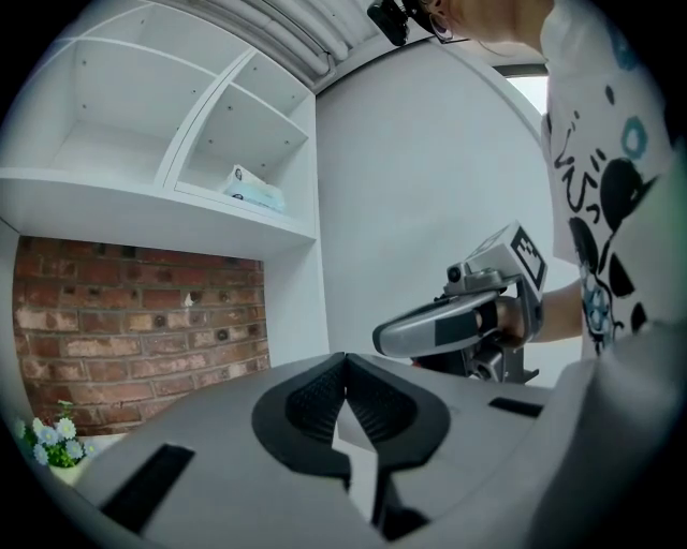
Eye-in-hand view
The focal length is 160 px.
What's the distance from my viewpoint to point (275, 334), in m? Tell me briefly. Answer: The distance between the lens and point (275, 334) is 0.443 m.
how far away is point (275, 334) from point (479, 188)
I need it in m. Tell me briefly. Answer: The segment joining point (479, 188) and point (275, 334) has a length of 0.809 m.
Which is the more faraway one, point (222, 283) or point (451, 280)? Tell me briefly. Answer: Between point (222, 283) and point (451, 280), the one lying at greater depth is point (222, 283).
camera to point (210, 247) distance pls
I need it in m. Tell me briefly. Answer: Point (210, 247) sits 0.315 m from the camera.
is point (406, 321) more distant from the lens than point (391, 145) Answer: no
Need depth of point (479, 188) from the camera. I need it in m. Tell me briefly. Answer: The distance between the lens and point (479, 188) is 0.412 m.
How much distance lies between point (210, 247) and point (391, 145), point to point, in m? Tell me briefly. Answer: From point (210, 247) to point (391, 145) it is 0.788 m.
